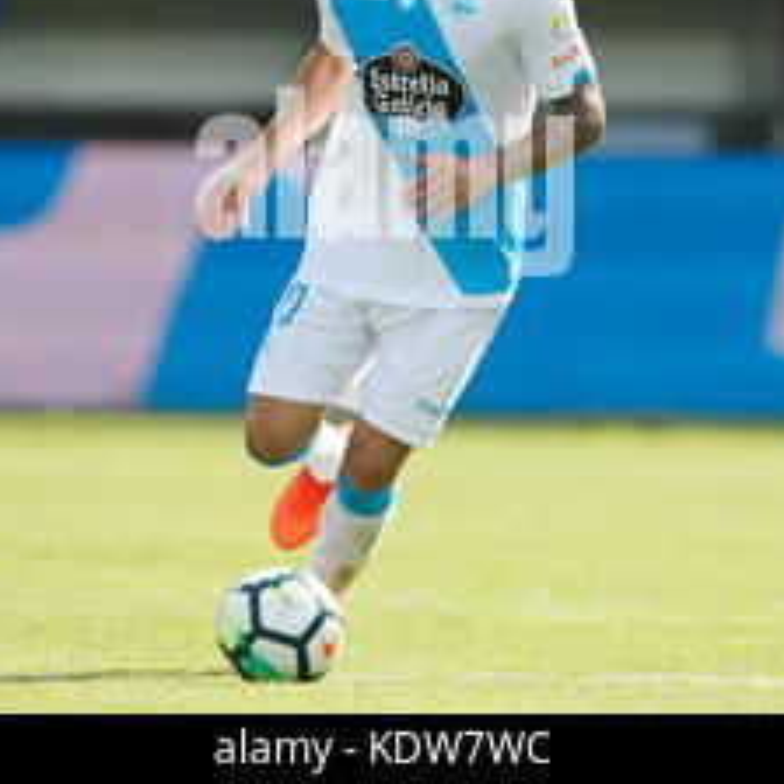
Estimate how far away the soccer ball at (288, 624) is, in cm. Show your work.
Edge pixels: (215, 624), (345, 624)
Physical size ≈ 33.1 cm
Size in the image = 345 - 215 = 130 px
Focal length ≈ 6100 px
Depth = focal length · physical size / size in the image = 6100 · 33.1 / 130 = 1553.2 cm
